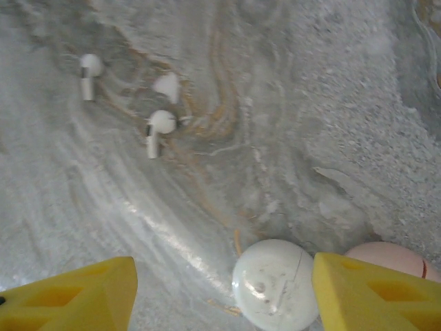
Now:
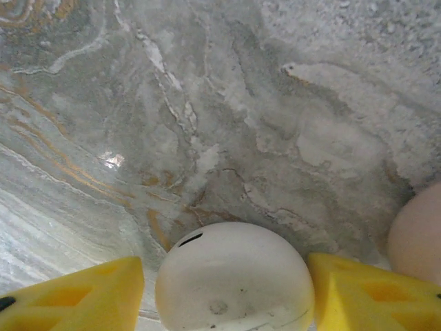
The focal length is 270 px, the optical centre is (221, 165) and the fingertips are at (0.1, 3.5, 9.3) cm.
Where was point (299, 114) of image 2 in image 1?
[320, 190]
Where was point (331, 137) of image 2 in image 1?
[336, 205]
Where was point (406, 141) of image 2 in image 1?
[376, 213]
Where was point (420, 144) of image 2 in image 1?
[384, 216]
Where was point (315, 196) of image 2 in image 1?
[327, 237]
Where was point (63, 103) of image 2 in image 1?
[210, 169]
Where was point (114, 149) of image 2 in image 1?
[227, 194]
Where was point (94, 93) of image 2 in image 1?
[226, 166]
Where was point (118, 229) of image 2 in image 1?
[215, 238]
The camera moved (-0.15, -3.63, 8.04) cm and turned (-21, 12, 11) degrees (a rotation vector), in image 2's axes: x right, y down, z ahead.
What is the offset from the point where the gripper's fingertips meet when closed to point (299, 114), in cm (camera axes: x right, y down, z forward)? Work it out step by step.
Match in image 1: (320, 190)
Lens distortion: small
Corrected for the turn = (320, 190) rotated by (21, -12, -11) degrees = (256, 76)
Disparity in x = 256 − 299 = -43 px
Pixels from centre = 256 − 221 = 35 px
Depth = (focal length × move right − pixels from centre × move ahead) ÷ disparity = (270 × (-0.15) − 35 × 8.04) ÷ (-43) = (-40.5 − 281.4) ÷ (-43) = -321.9 ÷ (-43) = 7.5 cm
Right of the camera = (x − centre x) × depth ÷ focal length = (299 − 221) × 7.5 ÷ 270 = 2.2 cm
Down from the camera = (y − centre y) × depth ÷ focal length = (114 − 165) × 7.5 ÷ 270 = -1.4 cm
From the fingertips = (right, down, depth) − fingertips = (2.2, -1.4, 7.5) − (0.1, 3.5, 9.3) = (2.1, -4.9, -1.8) cm
Would closing now pinch that exact spot? no
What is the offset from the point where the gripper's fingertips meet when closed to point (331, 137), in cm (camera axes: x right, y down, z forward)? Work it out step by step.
Match in image 1: (336, 205)
Lens distortion: small
Corrected for the turn = (336, 205) rotated by (21, -12, -11) degrees = (271, 89)
Disparity in x = 271 − 331 = -60 px
Pixels from centre = 271 − 221 = 50 px
Depth = (focal length × move right − pixels from centre × move ahead) ÷ disparity = (270 × (-0.15) − 50 × 8.04) ÷ (-60) = (-40.5 − 402) ÷ (-60) = -442.5 ÷ (-60) = 7.4 cm
Right of the camera = (x − centre x) × depth ÷ focal length = (331 − 221) × 7.4 ÷ 270 = 3.0 cm
Down from the camera = (y − centre y) × depth ÷ focal length = (137 − 165) × 7.4 ÷ 270 = -0.8 cm
From the fingertips = (right, down, depth) − fingertips = (3.0, -0.8, 7.4) − (0.1, 3.5, 9.3) = (2.9, -4.3, -1.9) cm
Would closing now pinch that exact spot? no
